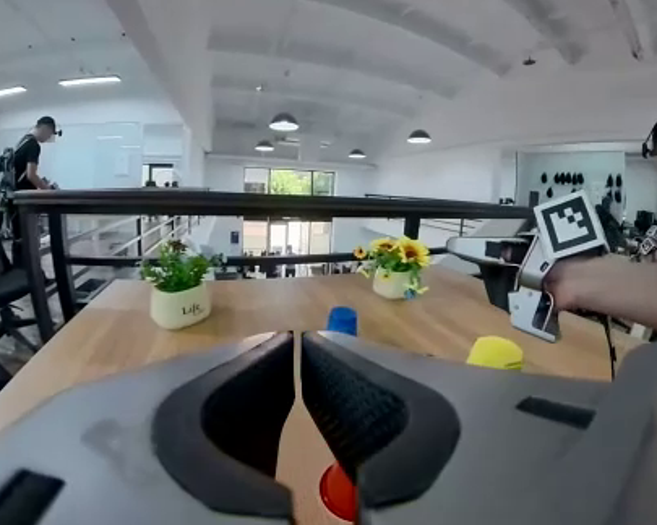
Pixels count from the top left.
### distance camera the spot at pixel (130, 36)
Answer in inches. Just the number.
36.0

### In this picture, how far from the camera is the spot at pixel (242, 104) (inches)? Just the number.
172.0

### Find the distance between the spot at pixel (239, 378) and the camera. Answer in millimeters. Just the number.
74

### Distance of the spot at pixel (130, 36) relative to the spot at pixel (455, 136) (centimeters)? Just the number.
609.9

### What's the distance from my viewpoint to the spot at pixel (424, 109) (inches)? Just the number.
206.1

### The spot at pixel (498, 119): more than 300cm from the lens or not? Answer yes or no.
Yes

